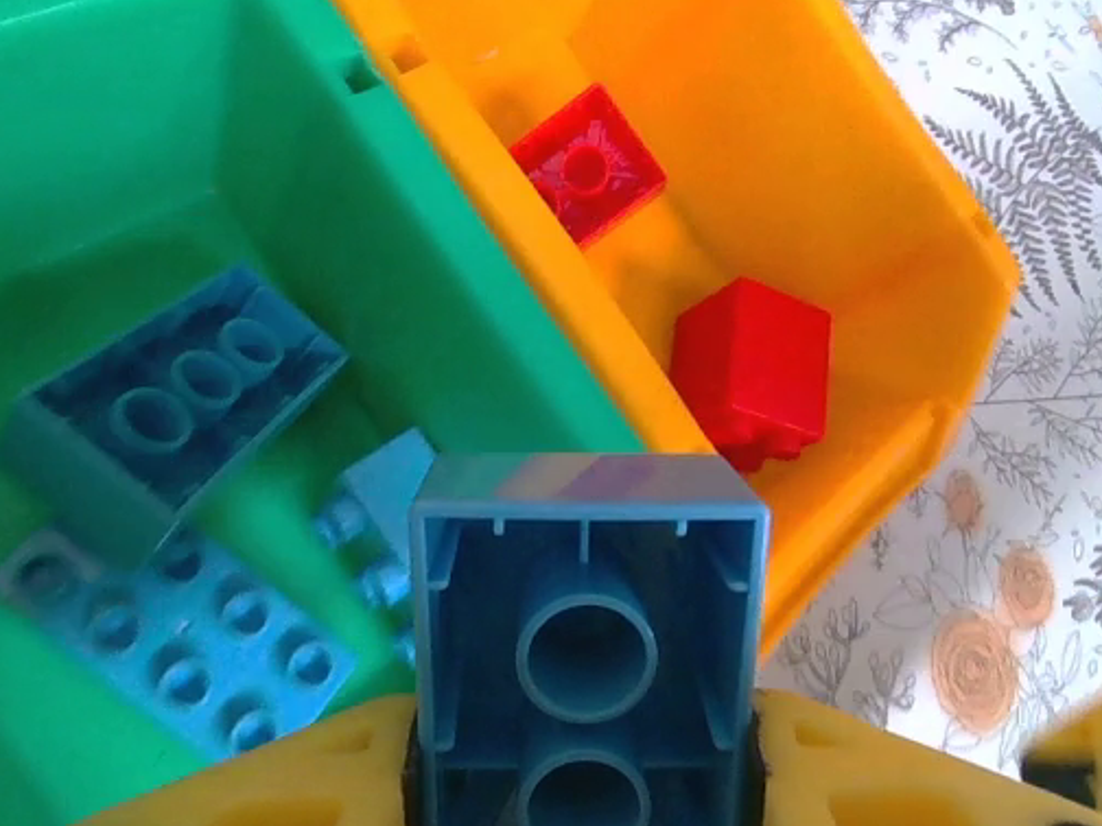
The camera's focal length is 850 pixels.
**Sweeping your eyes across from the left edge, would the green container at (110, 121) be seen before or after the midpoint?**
Before.

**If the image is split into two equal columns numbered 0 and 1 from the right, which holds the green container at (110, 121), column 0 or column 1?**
Column 1.

